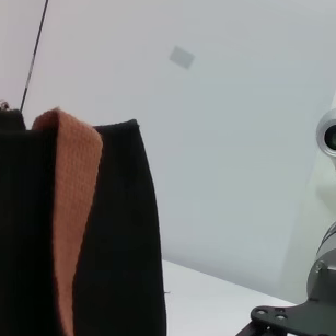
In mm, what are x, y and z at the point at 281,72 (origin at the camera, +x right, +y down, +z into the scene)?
(146, -122, 852)

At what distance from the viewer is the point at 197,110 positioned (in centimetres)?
89.0

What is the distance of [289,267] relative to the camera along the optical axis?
0.89 metres

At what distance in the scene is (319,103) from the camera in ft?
2.76

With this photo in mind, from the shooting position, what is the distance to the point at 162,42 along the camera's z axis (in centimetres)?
89.7

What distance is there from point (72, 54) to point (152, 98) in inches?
5.08

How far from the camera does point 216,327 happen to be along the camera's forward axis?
0.68 meters

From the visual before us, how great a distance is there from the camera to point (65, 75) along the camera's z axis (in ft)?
3.09

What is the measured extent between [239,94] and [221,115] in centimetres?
3.6

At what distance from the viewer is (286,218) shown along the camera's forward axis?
0.87m

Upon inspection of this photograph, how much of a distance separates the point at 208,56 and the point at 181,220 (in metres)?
0.22

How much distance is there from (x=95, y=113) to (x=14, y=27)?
0.501ft

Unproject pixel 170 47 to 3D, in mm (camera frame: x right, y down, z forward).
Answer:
(3, -160, 894)

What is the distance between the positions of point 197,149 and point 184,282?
18.6 cm

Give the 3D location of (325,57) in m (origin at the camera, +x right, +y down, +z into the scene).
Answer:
(0.198, -0.139, 0.835)

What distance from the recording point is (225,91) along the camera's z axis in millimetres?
876

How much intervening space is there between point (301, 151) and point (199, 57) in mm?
183

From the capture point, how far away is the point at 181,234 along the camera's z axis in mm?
909
